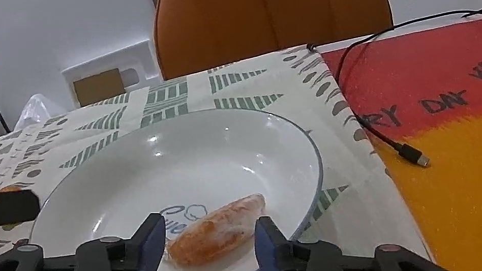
I'm curious, is the segment narrower than 11 millimeters? Answer: No.
Which way in the image, up or down, should the robot move the segment to put it at the plate seen at (198, 153)? Answer: Up.
